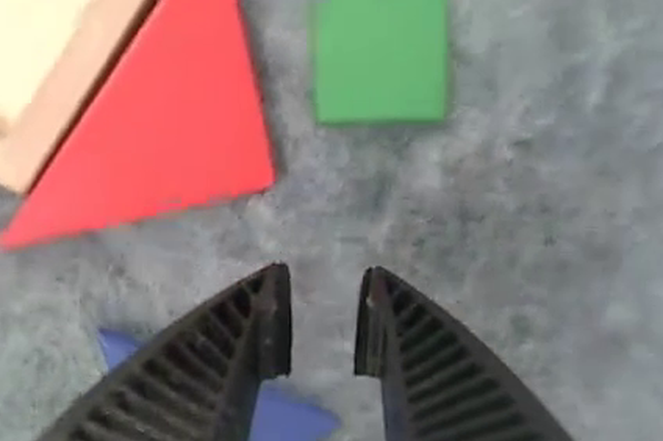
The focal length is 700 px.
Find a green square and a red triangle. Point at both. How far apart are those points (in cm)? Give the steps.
Green square: at (379, 36), depth: about 18.9 cm
Red triangle: at (169, 138), depth: about 17.6 cm
Offset in the image plane: about 6.0 cm
Depth offset = 18.9 - 17.6 = 1.3 cm
Distance = sqrt(offset in the image plane^2 + depth offset^2) = sqrt(6.0^2 + 1.3^2) = 6.1 cm
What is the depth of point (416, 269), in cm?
20.2
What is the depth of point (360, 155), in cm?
19.8
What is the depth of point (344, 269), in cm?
19.7
